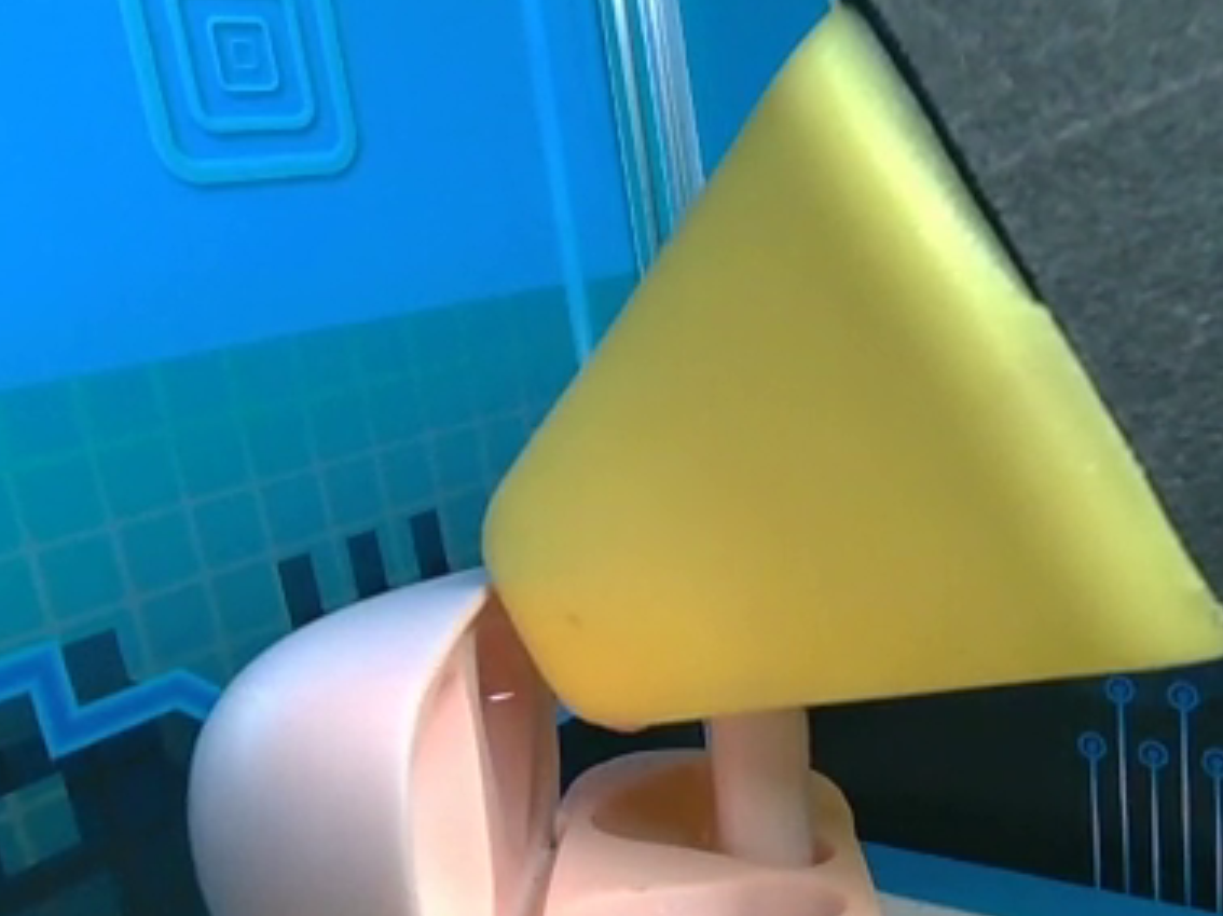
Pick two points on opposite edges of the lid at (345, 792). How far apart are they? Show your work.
Real size ≈ 2.3 cm
Edges: (197, 753), (544, 845)
Size in the image = √((544 − 197)² + (845 − 753)²) = 359 px
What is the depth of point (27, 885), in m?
0.54
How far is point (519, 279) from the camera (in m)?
0.74
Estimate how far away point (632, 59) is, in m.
0.78
